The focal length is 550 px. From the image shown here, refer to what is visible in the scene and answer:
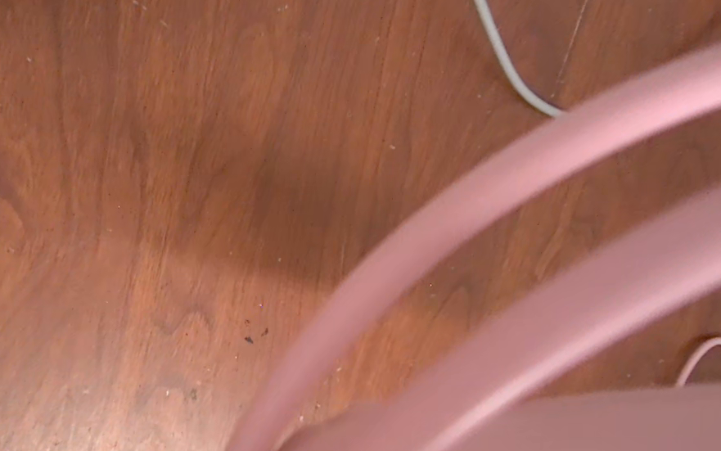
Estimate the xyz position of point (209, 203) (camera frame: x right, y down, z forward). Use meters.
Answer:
(-0.064, -0.009, 0.226)

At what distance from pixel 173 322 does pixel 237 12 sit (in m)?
0.12

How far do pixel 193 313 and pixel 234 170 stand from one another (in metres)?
0.06

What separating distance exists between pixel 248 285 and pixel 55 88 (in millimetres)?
109

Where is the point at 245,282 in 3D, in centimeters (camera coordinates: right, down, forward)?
(-5.1, 2.4, 23.9)

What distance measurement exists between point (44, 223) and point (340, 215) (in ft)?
0.42

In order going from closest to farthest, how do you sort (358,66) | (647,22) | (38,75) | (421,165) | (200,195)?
1. (38,75)
2. (200,195)
3. (358,66)
4. (421,165)
5. (647,22)

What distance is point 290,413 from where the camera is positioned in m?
0.07

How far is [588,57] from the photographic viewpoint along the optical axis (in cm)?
31.6

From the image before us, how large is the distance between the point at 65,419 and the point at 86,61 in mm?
136

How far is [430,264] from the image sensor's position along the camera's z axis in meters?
0.07

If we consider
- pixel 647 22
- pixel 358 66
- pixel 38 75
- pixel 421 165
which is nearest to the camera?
pixel 38 75

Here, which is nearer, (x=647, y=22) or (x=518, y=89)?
(x=518, y=89)

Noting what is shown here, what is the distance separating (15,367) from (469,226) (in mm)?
201

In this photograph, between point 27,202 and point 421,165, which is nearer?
point 27,202

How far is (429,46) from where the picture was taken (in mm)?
269

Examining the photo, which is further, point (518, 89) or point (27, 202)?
point (518, 89)

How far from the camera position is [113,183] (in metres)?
0.20

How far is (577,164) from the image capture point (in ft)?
0.23

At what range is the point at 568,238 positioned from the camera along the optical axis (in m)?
0.33

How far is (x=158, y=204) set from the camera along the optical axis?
215mm

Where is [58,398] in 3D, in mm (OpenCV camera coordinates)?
(-125, 67, 202)

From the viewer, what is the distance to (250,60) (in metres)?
0.23
